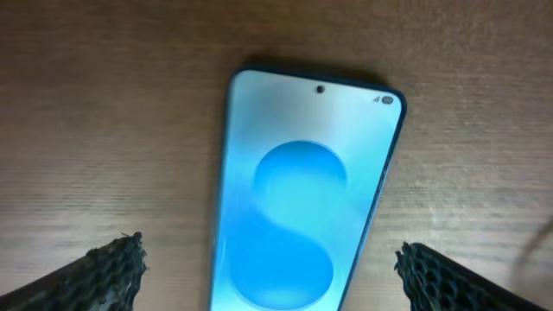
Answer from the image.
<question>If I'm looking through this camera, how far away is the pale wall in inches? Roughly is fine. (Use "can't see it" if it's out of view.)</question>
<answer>can't see it</answer>
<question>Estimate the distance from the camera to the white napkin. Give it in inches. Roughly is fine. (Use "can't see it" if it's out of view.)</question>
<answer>can't see it</answer>
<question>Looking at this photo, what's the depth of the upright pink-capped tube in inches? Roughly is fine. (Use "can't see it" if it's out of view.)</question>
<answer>can't see it</answer>
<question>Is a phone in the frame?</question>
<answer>yes</answer>
